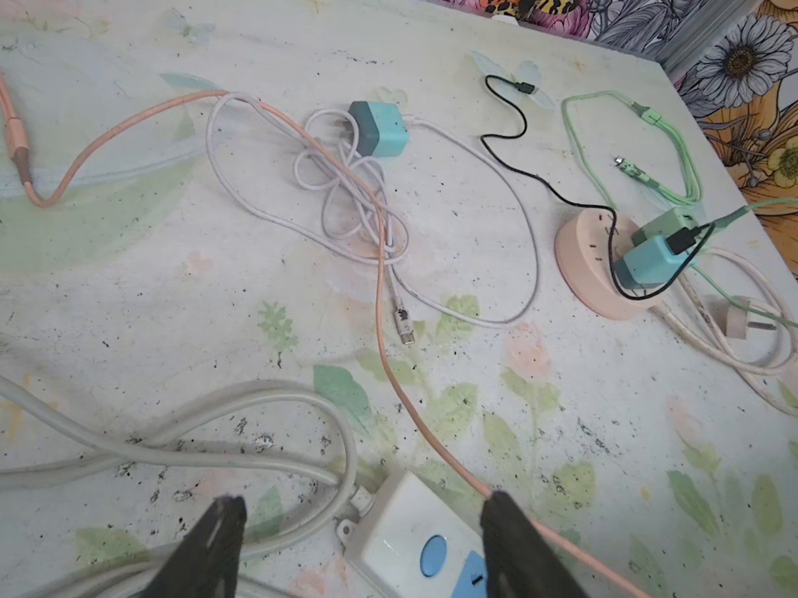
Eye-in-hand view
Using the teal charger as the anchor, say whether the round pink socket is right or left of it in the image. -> right
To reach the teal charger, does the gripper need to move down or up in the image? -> up
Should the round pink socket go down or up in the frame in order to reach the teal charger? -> up
